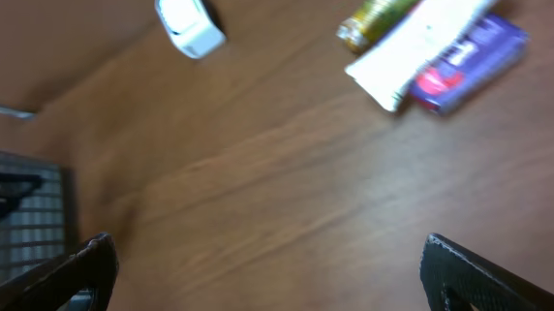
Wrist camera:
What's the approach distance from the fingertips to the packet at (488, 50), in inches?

11.5 in from the fingertips.

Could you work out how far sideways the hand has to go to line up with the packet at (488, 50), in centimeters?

That's 25.0 cm right.

